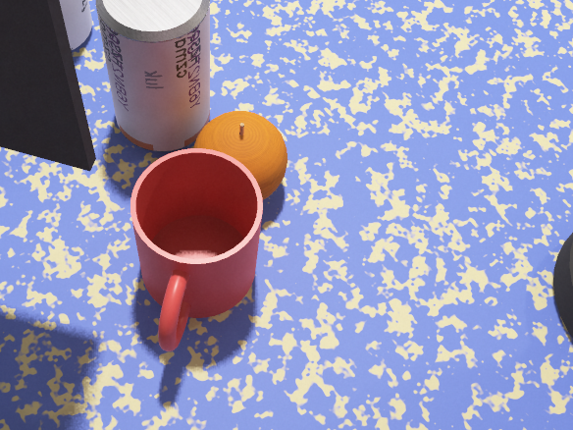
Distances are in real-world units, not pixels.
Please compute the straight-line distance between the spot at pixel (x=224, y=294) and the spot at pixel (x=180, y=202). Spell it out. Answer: Seven centimetres
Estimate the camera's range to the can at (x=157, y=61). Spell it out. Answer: Forty-seven centimetres
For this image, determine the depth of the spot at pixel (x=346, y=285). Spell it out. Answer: Fifty-two centimetres
